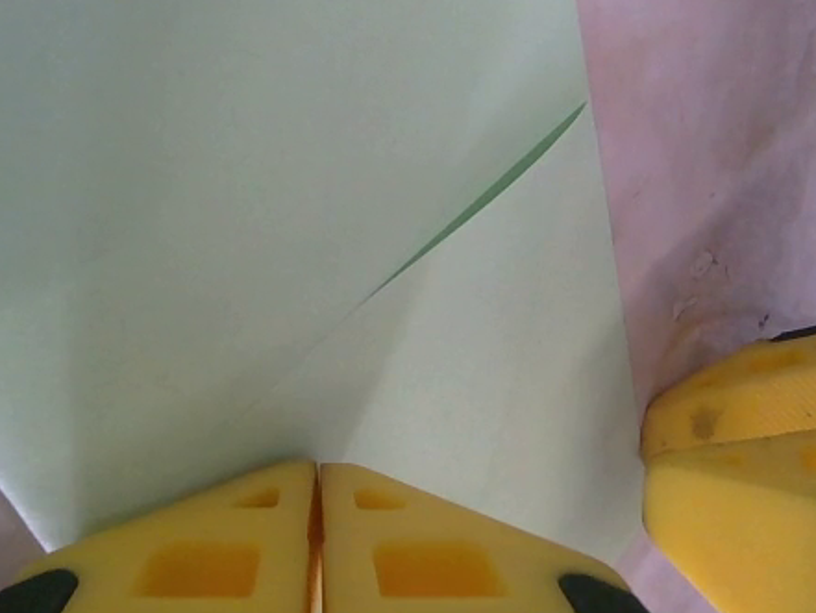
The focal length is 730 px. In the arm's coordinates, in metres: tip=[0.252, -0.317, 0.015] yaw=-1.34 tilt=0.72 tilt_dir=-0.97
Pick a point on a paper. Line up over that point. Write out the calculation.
Paper: at (193, 60)
Spot straight below the gripper: (309, 493)
Error right in the image ≈ -0.016 m
Error up in the image ≈ 0.055 m
Image right, in the arm's axes = (cos(yaw), sin(yaw)) = (cos(-1.34), sin(-1.34)) = (0.229, -0.973)
Image up, in the arm's axes = (-sin(yaw), cos(yaw)) = (0.973, 0.229)
Move = error right × image right + error up × image up = -0.016 × (0.229, -0.973) + 0.055 × (0.973, 0.229) = (0.050, 0.028) m
Target = tip + move = (0.252, -0.317) + (0.050, 0.028) = (0.302, -0.289) m
Length of the move = √(0.050² + 0.028²) = 0.057 m
Lined up before moving (within 0.02 m)? 0.057 ≥ 0.02, so no
